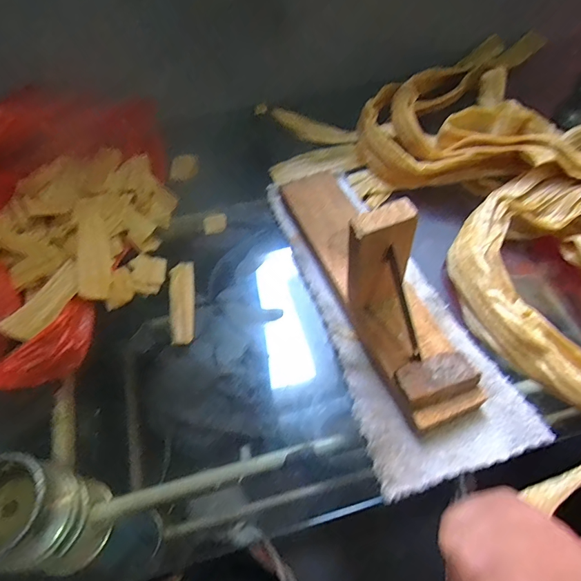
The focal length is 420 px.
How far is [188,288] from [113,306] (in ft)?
0.240

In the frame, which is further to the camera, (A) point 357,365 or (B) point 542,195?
(B) point 542,195

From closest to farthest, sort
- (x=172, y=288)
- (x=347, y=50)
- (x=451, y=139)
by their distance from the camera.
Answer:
(x=172, y=288)
(x=451, y=139)
(x=347, y=50)

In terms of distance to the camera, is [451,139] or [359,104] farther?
[359,104]

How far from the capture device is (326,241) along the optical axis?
0.405 m

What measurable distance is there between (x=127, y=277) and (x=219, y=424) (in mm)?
406

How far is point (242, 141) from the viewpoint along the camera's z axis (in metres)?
0.603

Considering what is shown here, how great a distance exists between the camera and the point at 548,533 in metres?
0.200

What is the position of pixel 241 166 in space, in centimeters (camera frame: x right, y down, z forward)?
(-7.1, -18.1, 62.0)

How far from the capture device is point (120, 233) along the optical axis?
1.419 feet

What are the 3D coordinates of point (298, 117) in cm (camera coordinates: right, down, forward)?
(1.0, -21.5, 52.7)

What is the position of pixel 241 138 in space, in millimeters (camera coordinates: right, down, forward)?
(-69, -216, 602)

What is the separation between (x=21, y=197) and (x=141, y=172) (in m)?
0.124

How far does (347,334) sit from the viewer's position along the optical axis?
0.369 metres

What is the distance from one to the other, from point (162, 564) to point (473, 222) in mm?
570

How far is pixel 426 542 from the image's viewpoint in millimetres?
674

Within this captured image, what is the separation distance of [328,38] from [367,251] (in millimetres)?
414

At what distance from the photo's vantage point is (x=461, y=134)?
43.2 centimetres

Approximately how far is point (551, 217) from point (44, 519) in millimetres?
520

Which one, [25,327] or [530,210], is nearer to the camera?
[25,327]

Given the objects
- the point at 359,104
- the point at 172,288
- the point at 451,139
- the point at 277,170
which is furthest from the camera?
the point at 359,104

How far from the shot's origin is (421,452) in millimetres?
313

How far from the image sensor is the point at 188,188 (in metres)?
0.631
